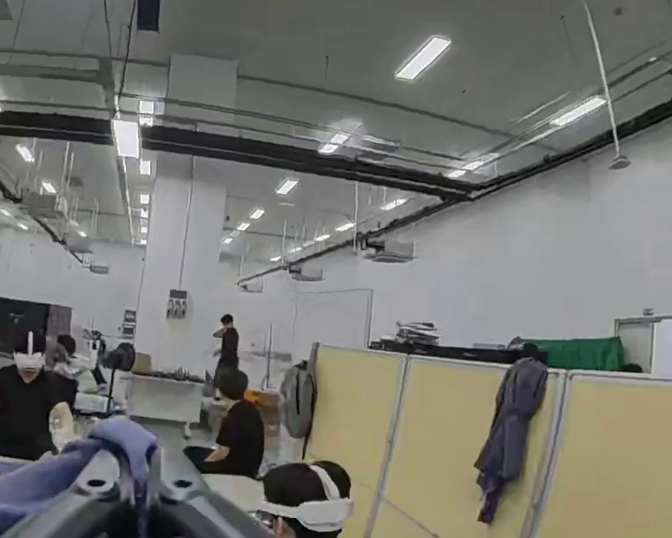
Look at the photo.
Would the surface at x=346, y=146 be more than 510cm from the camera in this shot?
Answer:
yes
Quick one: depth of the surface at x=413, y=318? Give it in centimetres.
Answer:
1041.6cm
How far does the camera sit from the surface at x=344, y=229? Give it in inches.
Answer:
357.3in
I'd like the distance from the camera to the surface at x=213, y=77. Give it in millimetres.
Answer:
6573mm
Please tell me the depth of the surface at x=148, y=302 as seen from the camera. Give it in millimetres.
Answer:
5945mm
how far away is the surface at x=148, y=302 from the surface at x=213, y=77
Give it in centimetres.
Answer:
334.3cm
